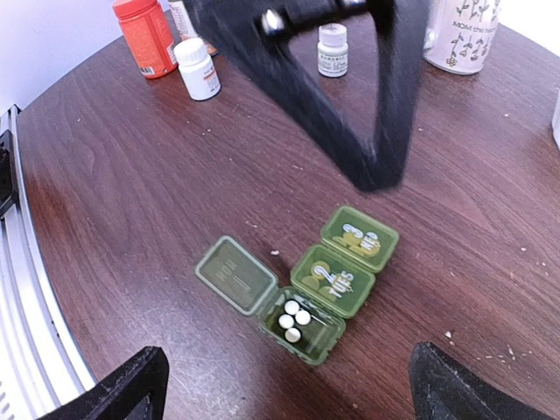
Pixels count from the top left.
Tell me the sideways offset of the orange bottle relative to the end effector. Left 15.5cm
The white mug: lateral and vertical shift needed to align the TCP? Right 17.4cm, up 16.4cm
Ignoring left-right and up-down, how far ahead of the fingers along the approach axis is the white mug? 20.7cm
